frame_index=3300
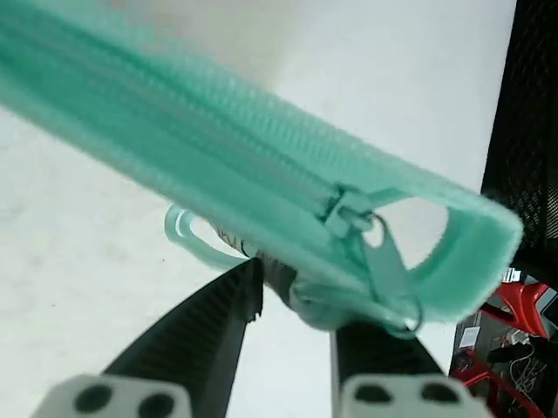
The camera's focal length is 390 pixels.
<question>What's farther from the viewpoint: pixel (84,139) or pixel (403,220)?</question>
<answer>pixel (403,220)</answer>
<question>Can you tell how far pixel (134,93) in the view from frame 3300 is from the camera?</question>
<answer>~9.0 cm</answer>
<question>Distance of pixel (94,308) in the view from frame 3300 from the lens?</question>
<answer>~27.9 cm</answer>
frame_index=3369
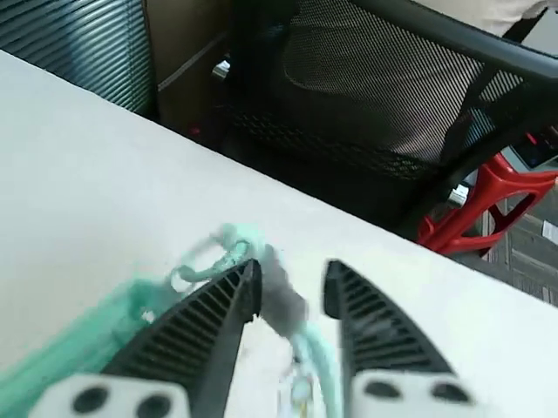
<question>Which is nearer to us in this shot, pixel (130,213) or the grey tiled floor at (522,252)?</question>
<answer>pixel (130,213)</answer>
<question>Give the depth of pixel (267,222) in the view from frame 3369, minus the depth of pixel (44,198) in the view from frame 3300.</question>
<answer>15.8 cm</answer>
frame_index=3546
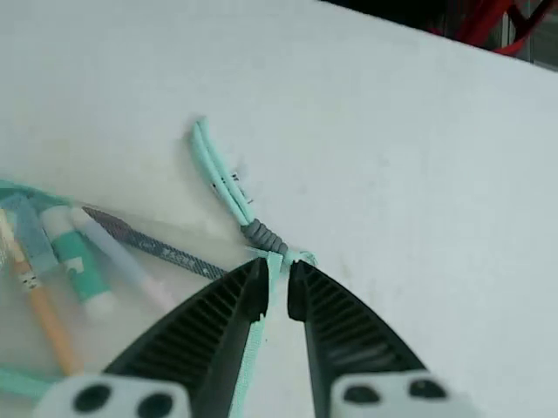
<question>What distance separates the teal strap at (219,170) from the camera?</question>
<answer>~29.2 cm</answer>
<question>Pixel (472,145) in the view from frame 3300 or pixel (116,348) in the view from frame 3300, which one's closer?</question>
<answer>pixel (116,348) in the view from frame 3300</answer>
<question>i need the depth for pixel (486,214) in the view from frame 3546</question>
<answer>~33.2 cm</answer>
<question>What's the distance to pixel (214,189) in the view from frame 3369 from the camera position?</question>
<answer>~40.2 cm</answer>
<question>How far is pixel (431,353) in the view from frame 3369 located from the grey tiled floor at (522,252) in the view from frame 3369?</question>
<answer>~168.9 cm</answer>
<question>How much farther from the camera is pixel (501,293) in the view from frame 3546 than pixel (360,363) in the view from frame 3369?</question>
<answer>22.9 cm</answer>
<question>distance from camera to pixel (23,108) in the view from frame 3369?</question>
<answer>~39.6 cm</answer>
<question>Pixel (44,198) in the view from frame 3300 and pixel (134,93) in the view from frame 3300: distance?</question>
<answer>~18.8 cm</answer>
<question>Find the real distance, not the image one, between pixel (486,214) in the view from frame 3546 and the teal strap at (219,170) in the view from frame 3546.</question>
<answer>~22.4 cm</answer>
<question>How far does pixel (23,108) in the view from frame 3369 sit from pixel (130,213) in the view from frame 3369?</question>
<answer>~16.4 cm</answer>
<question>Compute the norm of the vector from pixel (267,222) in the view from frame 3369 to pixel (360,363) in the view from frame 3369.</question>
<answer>~31.5 cm</answer>
